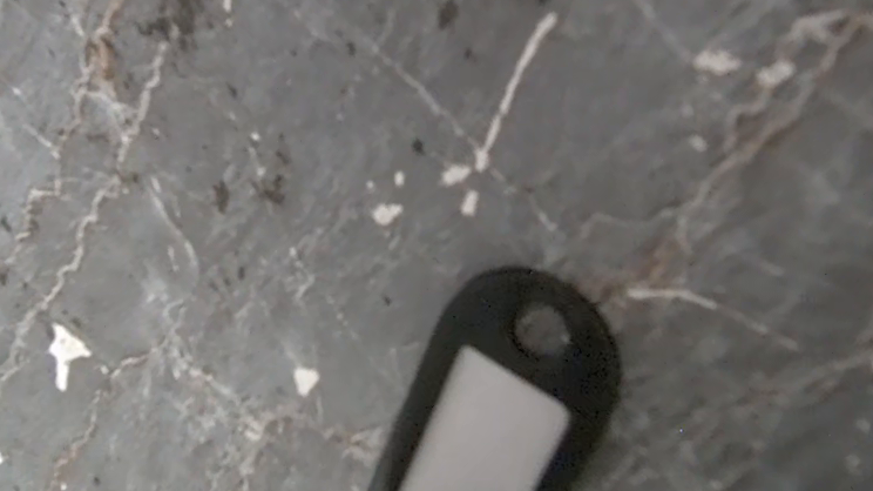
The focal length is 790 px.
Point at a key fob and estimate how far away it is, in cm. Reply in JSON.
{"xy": [511, 401], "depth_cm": 9.1}
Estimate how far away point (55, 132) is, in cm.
11.6
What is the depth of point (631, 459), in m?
0.09
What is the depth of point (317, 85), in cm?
9.5
